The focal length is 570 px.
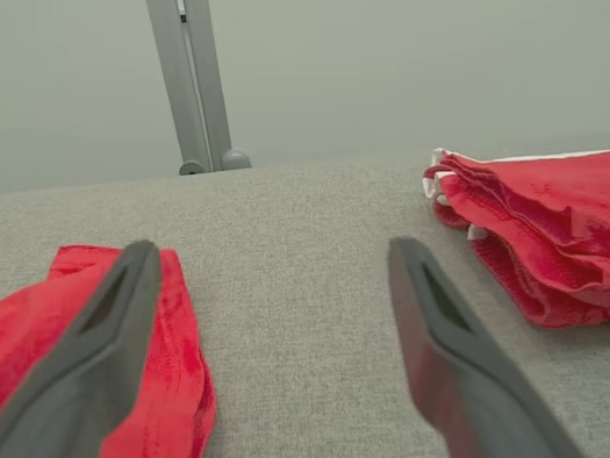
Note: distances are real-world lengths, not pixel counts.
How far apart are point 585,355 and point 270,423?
0.458 feet

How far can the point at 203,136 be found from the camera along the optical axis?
78.7cm

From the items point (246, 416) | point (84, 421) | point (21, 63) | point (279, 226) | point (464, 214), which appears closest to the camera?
point (84, 421)

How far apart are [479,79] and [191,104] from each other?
385mm

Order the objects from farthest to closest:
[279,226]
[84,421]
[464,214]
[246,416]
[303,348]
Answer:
[279,226] > [464,214] > [303,348] > [246,416] > [84,421]

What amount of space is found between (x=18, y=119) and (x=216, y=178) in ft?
1.483

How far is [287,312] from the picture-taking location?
0.293 metres

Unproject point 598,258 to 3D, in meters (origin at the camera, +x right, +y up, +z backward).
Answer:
(0.119, -0.012, -0.244)

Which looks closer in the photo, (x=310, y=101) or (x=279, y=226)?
(x=279, y=226)

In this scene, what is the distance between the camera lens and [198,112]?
767mm

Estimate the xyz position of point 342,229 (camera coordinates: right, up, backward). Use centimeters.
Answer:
(2.2, 0.0, -35.9)

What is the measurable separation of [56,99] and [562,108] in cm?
68.6

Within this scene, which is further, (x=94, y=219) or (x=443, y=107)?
(x=443, y=107)

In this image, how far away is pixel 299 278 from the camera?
1.041 ft

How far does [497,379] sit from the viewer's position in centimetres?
8.0

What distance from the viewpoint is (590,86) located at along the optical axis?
786 mm

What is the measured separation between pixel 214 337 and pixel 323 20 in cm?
54.7

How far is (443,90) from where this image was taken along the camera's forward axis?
0.776 meters

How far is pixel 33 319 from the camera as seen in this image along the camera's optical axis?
0.240m

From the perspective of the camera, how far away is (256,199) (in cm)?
40.8

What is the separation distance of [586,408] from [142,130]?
663 millimetres

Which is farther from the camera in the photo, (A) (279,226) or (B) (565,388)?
(A) (279,226)

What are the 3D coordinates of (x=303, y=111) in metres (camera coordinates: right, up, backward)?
(-0.003, 0.161, -0.779)
